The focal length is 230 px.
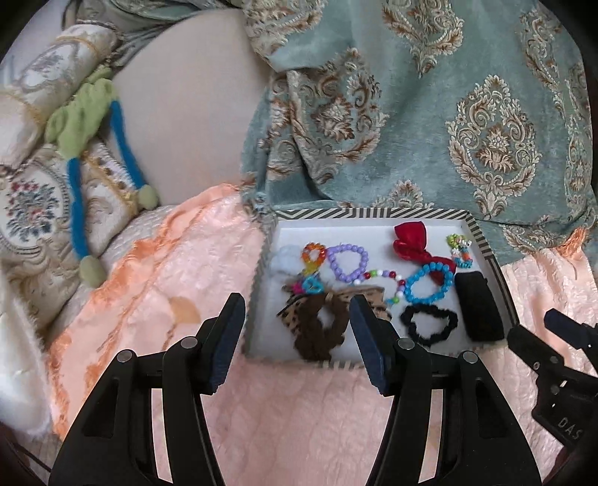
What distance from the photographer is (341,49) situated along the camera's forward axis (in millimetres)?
276

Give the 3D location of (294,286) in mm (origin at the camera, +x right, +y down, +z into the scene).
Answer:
(-2, 47, 258)

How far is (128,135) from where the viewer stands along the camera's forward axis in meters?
0.487

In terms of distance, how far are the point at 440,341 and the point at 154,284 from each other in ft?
1.360

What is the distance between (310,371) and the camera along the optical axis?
0.216 meters

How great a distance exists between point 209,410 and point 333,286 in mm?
198

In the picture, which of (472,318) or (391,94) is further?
(391,94)

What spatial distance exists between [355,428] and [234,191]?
1.603ft

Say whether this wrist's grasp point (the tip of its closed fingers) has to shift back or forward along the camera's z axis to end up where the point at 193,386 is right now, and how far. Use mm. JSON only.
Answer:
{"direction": "back", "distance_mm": 73}

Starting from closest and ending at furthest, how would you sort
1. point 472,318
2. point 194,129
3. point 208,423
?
point 208,423 < point 472,318 < point 194,129

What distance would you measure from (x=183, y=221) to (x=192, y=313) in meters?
0.231

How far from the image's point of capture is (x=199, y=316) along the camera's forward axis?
28.5cm

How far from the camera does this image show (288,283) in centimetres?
26.9

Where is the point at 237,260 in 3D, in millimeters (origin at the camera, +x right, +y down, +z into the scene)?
(-91, 24, 350)

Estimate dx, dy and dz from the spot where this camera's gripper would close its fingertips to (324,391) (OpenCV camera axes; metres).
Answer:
(0.029, 0.112, 0.067)

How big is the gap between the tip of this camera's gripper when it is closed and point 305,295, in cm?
13.5

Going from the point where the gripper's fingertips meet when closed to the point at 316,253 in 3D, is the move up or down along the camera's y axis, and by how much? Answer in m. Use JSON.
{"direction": "up", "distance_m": 0.024}

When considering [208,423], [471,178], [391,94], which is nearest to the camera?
[208,423]

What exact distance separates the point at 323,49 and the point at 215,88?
246 mm

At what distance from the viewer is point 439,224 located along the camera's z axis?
1.097 feet

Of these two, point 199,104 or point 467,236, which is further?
point 199,104

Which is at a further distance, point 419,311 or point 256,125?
point 256,125

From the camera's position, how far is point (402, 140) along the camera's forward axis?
1.054ft

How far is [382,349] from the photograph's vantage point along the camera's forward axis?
0.074m

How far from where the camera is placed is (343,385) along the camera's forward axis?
7.87 inches

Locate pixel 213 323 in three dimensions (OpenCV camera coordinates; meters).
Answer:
(-0.035, 0.033, 0.089)

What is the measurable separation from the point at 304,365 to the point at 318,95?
0.378 meters
